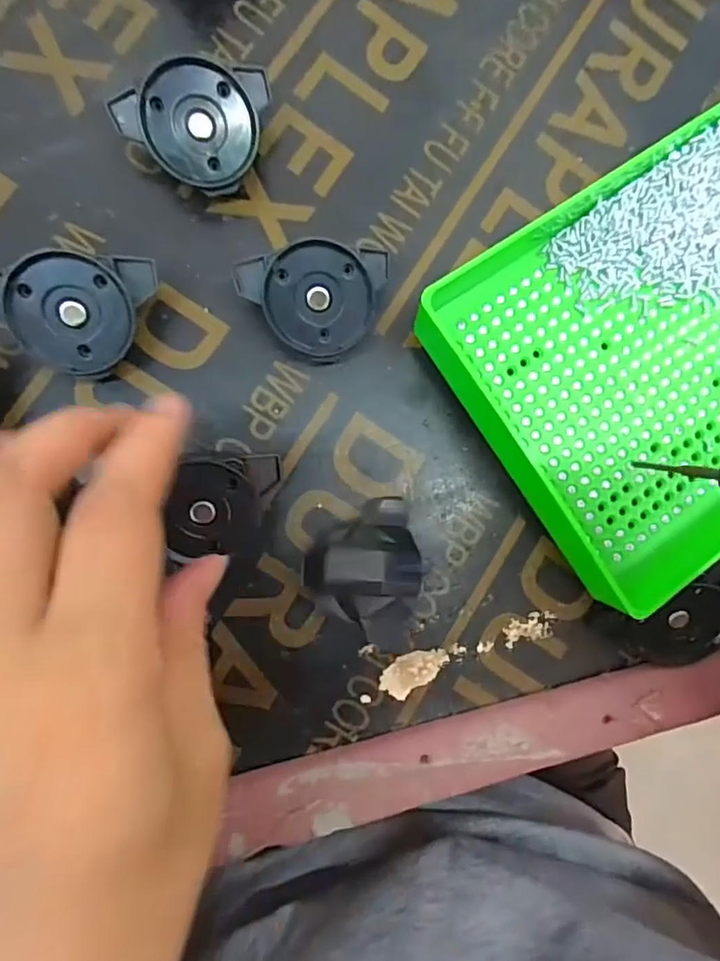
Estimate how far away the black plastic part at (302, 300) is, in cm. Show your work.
Endpoints: (233, 276), (389, 276)
Physical size ≈ 6.3 cm
Size in the image = 389 - 233 = 156 px
Focal length ≈ 540 px
Depth = focal length · physical size / size in the image = 540 · 6.3 / 156 = 21.8 cm
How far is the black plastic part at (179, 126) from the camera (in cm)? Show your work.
Endpoints: (107, 104), (269, 104)
Physical size ≈ 6.5 cm
Size in the image = 269 - 107 = 162 px
Depth = focal length · physical size / size in the image = 540 · 6.5 / 162 = 21.7 cm
